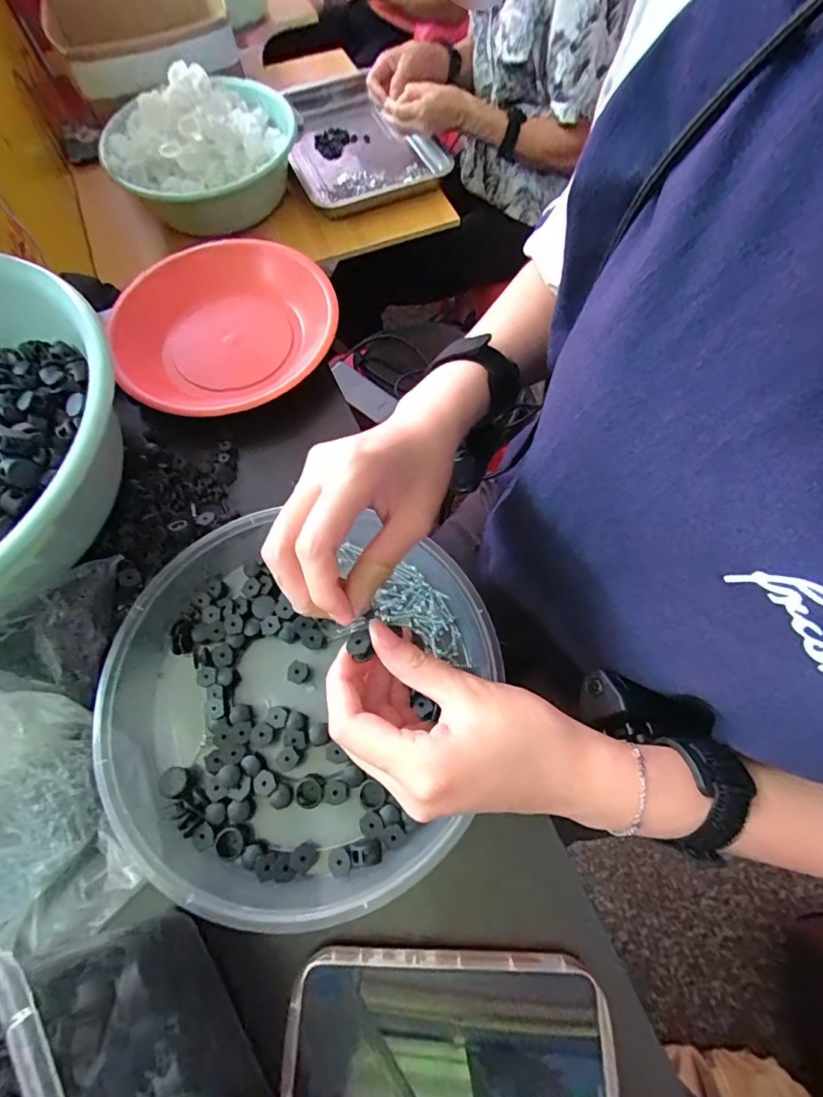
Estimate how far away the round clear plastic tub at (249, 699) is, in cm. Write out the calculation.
Edges: (276, 510), (276, 933)
True size: about 26.5 cm
Apparent size = 933 - 510 = 423 px
Focal length: about 460 px
Distance from the camera = focal length * true size / apparent size = 460 * 26.5 / 423 = 28.8 cm
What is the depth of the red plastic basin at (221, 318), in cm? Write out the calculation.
Edges: (106, 327), (338, 327)
True size: about 20.2 cm
Apparent size = 338 - 106 = 232 px
Distance from the camera = focal length * true size / apparent size = 460 * 20.2 / 232 = 40.1 cm
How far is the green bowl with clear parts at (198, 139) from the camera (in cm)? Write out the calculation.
Edges: (99, 141), (295, 141)
True size: about 32.4 cm
Apparent size = 295 - 99 = 196 px
Distance from the camera = focal length * true size / apparent size = 460 * 32.4 / 196 = 76.0 cm
